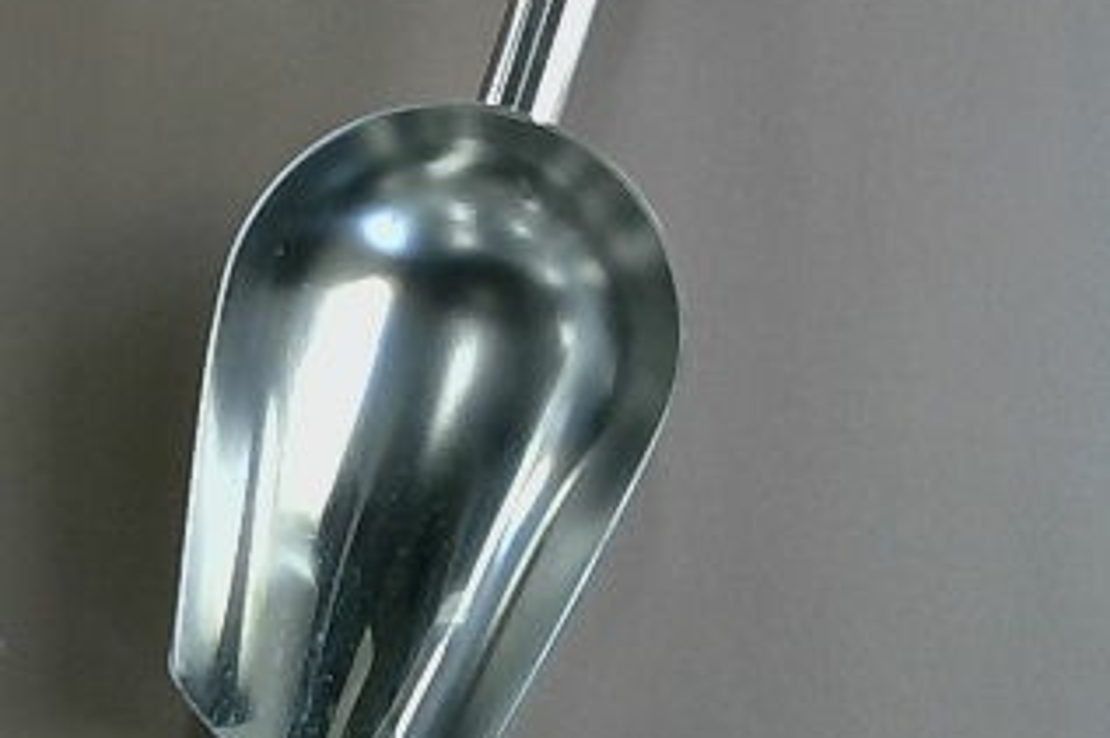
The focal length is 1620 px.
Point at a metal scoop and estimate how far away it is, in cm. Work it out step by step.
Pixel: (442, 351)
Endpoints: (256, 206), (674, 289)
Span in the image = √((674 − 256)² + (289 − 206)²) = 426 px
Physical span ≈ 8.8 cm
Depth = focal length × physical span ÷ span in the image = 1620 × 8.8 ÷ 426 = 33.5 cm
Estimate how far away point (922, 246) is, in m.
0.382
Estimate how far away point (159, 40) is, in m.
0.391
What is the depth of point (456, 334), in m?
0.352
